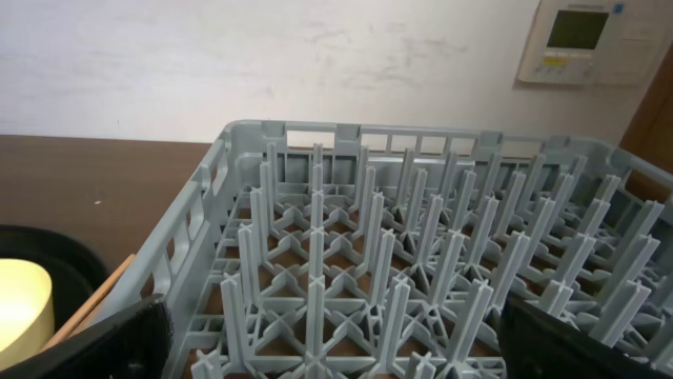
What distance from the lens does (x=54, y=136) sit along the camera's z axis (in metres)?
0.600

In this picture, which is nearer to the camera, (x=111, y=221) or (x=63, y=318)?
(x=63, y=318)

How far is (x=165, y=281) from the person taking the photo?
0.771 feet

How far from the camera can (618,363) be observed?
60mm

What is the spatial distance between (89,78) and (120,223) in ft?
1.009

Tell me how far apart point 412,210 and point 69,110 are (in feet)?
1.949

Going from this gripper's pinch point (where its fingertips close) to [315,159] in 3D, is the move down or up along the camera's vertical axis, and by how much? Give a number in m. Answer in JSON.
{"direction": "up", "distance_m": 0.072}

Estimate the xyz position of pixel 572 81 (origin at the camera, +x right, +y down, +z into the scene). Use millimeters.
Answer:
(413, -184, 584)

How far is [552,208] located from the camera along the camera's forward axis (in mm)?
357

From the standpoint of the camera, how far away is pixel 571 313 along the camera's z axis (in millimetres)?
303

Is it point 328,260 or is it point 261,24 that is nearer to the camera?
point 328,260

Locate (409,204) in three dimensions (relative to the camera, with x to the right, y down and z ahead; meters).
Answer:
(0.086, 0.019, 0.385)

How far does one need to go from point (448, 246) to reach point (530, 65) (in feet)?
1.495

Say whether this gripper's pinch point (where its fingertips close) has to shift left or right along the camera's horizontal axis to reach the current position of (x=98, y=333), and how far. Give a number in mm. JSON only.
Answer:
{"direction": "left", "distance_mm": 48}

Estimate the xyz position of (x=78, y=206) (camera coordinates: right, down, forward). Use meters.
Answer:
(-0.320, 0.023, 0.423)

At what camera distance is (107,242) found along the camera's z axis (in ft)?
1.213

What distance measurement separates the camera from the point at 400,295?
0.221 meters

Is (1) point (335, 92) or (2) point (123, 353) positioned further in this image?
(1) point (335, 92)

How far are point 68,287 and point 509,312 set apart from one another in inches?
14.26

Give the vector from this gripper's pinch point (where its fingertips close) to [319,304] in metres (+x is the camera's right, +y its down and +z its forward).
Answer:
(-0.009, 0.040, 0.126)

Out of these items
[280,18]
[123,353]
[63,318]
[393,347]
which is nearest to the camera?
[123,353]

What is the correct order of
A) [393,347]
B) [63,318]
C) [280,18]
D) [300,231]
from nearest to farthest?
[393,347] → [63,318] → [300,231] → [280,18]

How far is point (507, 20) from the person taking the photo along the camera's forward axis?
1.750ft

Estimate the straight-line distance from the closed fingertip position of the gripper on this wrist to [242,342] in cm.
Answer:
17.1

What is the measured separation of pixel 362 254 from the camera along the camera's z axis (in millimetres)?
359

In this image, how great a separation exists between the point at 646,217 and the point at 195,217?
1.386 feet
